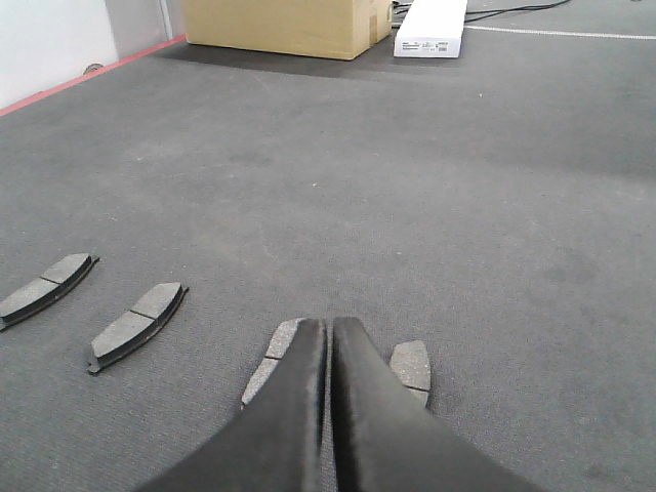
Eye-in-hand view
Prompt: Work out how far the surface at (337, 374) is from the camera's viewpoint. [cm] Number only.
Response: 10.0

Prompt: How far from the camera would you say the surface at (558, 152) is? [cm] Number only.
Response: 71.8

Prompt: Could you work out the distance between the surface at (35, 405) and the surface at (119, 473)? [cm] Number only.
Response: 10.5

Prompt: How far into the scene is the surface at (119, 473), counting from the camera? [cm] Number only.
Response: 35.6

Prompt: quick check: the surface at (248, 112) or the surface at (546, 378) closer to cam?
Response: surface at (546, 378)

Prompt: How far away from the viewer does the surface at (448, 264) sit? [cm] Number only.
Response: 52.2

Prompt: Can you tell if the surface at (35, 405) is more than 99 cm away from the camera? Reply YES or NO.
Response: NO.

